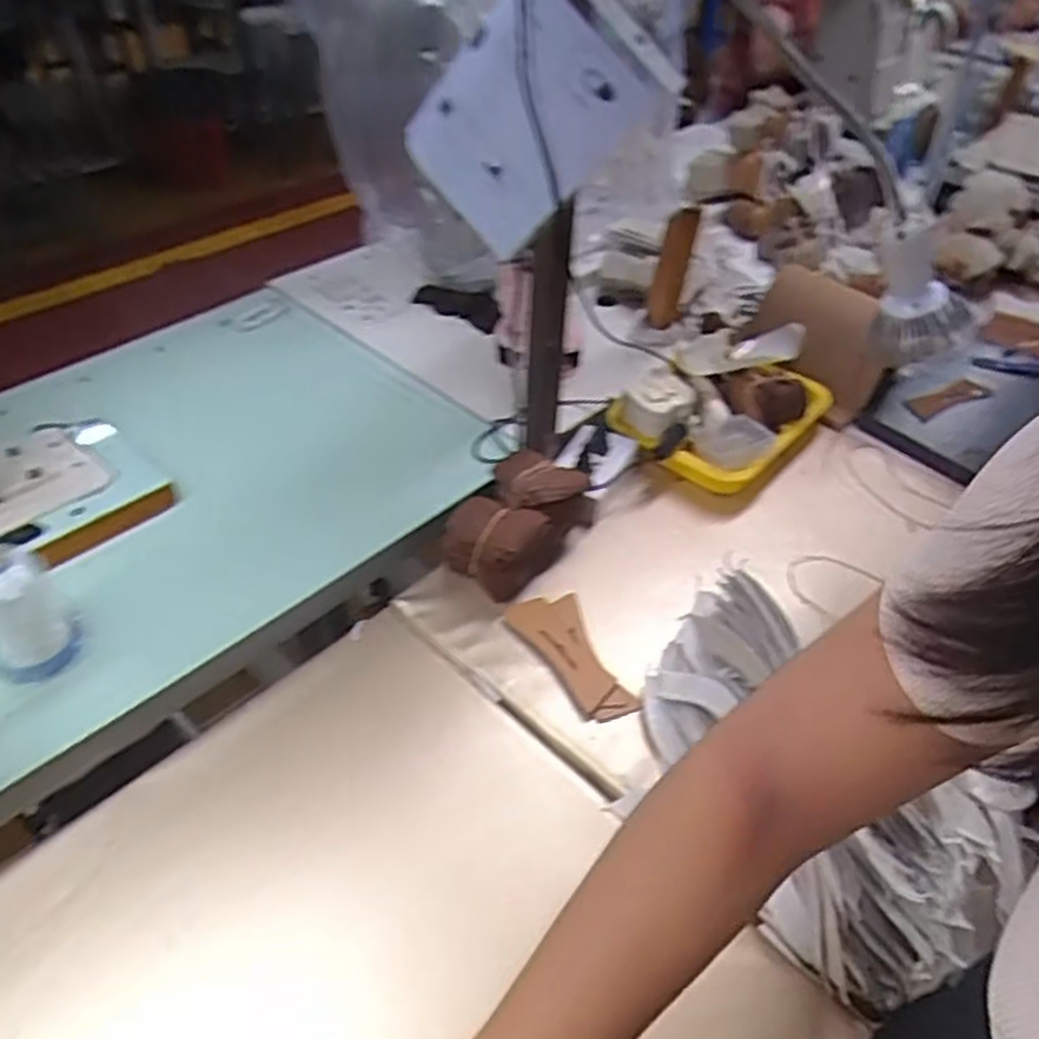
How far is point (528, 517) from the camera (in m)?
0.797
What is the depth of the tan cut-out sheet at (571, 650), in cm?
76.8
